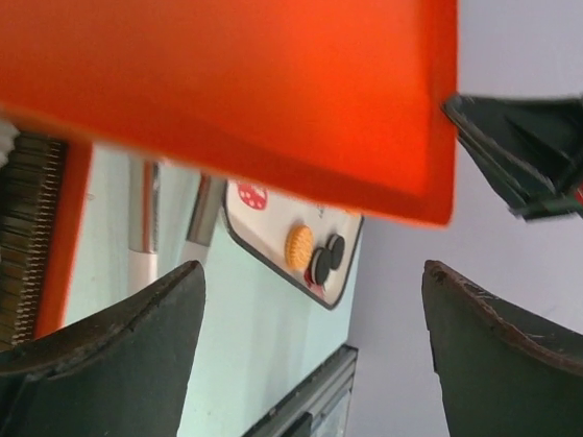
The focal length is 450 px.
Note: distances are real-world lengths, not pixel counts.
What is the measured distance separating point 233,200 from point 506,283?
0.51 meters

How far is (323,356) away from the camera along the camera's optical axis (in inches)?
26.15

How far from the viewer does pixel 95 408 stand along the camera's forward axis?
0.256 ft

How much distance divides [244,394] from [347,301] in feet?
1.03

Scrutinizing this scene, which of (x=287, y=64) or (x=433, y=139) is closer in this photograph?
(x=287, y=64)

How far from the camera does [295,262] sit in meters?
0.48

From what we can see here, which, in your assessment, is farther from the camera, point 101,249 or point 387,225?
point 387,225

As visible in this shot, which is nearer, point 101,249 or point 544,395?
point 544,395

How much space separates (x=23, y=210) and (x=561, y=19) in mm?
729

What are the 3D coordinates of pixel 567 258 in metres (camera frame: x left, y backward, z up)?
(-0.412, -0.641, -0.059)

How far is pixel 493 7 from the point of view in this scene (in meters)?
0.67

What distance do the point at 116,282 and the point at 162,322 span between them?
7.03 inches

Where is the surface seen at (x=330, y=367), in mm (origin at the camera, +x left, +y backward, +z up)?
(-61, -700, -234)

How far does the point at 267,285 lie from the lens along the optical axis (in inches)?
17.74

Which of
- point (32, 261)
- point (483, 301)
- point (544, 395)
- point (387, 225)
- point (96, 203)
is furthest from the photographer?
point (387, 225)

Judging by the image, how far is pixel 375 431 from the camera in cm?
79.9

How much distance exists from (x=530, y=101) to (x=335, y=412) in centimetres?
62.4

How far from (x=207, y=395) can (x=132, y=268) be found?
159 mm

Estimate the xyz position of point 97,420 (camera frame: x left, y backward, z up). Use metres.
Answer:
(0.034, -0.079, -0.035)

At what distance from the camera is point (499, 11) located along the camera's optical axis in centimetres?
66.3

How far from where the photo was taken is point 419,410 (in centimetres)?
76.0

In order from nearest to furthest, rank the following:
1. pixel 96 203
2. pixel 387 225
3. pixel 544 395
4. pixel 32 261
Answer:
pixel 544 395
pixel 32 261
pixel 96 203
pixel 387 225

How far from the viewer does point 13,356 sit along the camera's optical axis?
77 millimetres
